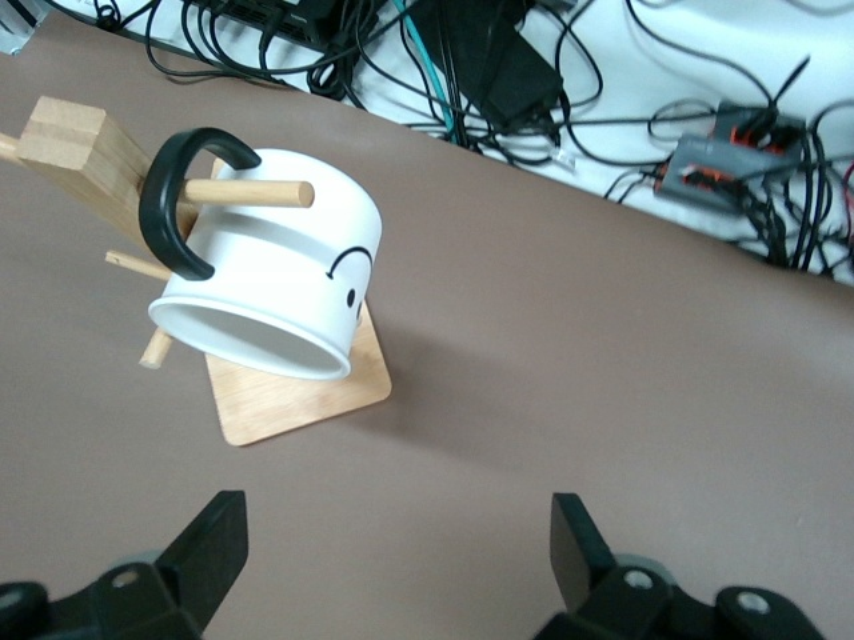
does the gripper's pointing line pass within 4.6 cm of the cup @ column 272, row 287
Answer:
Nope
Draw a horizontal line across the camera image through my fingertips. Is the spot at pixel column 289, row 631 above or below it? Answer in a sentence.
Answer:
The spot at pixel column 289, row 631 appears below the fingertips in the camera image.
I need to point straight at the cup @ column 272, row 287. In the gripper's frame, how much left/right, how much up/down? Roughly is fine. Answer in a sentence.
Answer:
Aligning the claw with the cup @ column 272, row 287 in the gripper's frame takes 6 cm to the left and 7 cm up.
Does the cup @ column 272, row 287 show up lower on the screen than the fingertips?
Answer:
Nope.
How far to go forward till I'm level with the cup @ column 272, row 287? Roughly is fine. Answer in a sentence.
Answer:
Along the tool axis, the cup @ column 272, row 287 sits beyond the tool tip by 6 cm.
